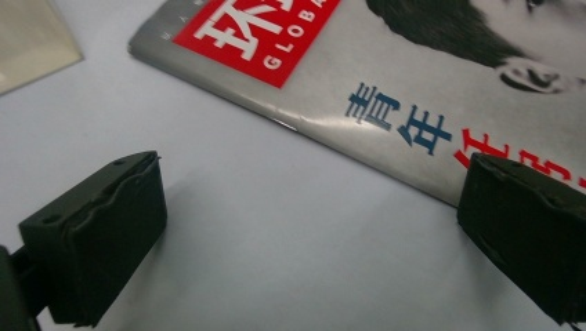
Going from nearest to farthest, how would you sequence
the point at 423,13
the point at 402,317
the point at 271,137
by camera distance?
1. the point at 402,317
2. the point at 271,137
3. the point at 423,13

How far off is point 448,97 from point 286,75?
0.207ft

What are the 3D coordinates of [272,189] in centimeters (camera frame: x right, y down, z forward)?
(-0.7, 0.8, 10.2)

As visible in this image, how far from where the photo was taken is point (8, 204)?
99mm

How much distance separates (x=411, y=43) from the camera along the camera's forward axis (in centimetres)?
12.5

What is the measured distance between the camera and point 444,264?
0.305 feet

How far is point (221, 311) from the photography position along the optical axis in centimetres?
8.7

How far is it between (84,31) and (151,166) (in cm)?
9.4

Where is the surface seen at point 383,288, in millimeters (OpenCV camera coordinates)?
(27, 37, 90)

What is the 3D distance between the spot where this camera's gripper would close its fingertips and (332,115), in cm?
2.1

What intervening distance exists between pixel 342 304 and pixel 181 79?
101mm

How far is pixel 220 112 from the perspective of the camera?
4.47 inches

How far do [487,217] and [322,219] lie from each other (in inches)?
1.80

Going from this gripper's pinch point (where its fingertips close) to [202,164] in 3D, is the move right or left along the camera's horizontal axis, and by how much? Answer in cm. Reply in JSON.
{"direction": "left", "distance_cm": 4.2}

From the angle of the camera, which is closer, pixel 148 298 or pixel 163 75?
pixel 148 298

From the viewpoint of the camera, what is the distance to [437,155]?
0.106m

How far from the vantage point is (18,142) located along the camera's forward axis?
0.107 meters

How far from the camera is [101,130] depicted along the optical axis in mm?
110

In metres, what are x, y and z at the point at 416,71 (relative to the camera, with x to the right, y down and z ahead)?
(0.049, -0.038, 0.120)

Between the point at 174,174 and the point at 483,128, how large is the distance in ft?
0.368

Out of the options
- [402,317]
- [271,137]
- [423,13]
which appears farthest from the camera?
[423,13]

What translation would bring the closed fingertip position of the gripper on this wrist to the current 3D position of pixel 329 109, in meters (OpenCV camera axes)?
(0.004, -0.023, 0.001)

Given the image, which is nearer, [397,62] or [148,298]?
[148,298]

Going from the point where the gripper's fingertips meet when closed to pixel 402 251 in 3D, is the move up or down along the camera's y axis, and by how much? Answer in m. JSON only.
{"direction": "down", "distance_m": 0.025}

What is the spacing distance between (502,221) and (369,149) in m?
0.046

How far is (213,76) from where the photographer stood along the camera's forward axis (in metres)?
0.118

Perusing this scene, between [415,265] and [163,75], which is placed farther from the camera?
[163,75]
